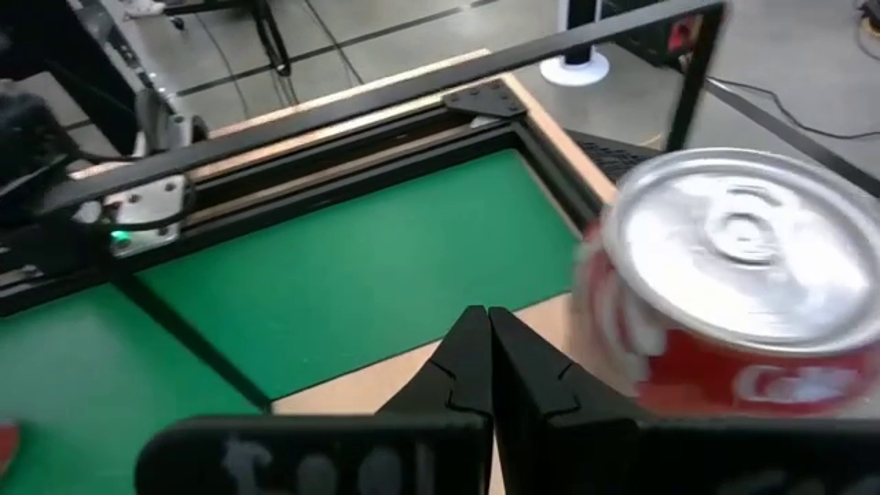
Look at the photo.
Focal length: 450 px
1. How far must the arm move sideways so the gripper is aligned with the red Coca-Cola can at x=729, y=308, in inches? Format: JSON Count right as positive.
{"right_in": 1.7}
